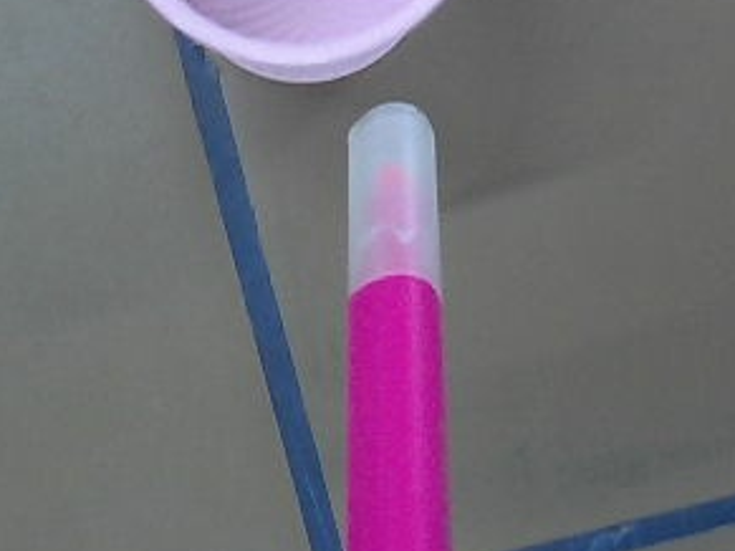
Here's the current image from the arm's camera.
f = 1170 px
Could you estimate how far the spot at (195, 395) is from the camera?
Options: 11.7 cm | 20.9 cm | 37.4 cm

37.4 cm

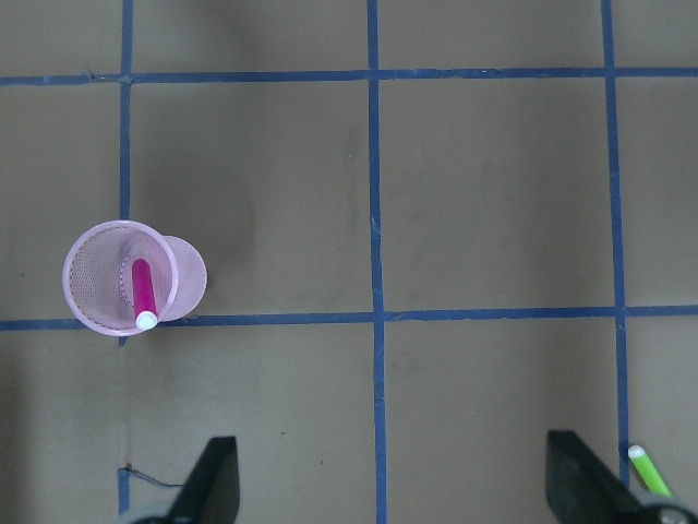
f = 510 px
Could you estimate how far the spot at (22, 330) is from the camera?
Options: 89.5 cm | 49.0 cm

49.0 cm

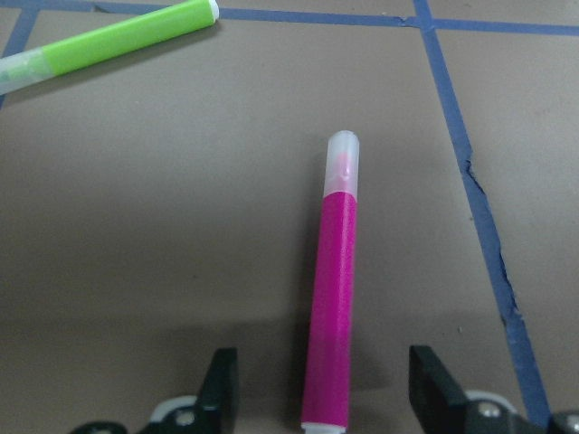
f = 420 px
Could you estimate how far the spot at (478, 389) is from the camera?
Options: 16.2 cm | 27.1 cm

16.2 cm

